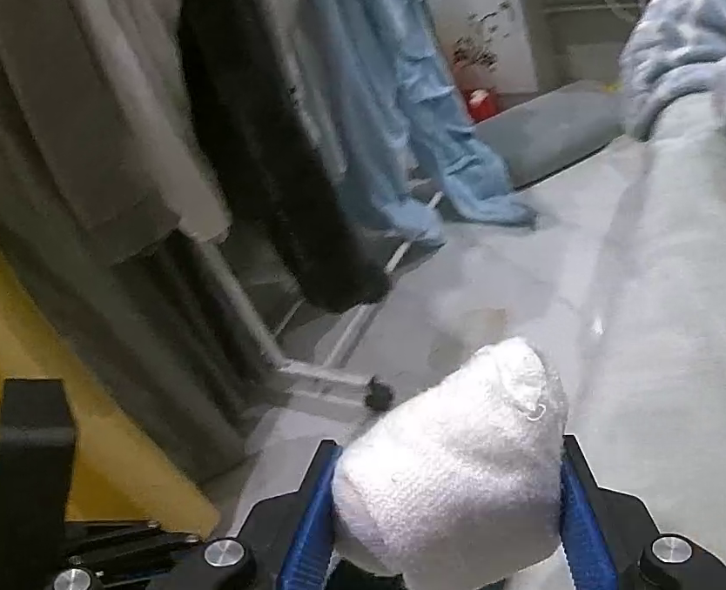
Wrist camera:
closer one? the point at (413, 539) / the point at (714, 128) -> point at (413, 539)
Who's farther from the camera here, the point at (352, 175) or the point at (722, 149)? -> point at (352, 175)
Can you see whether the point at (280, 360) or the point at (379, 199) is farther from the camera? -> point at (379, 199)
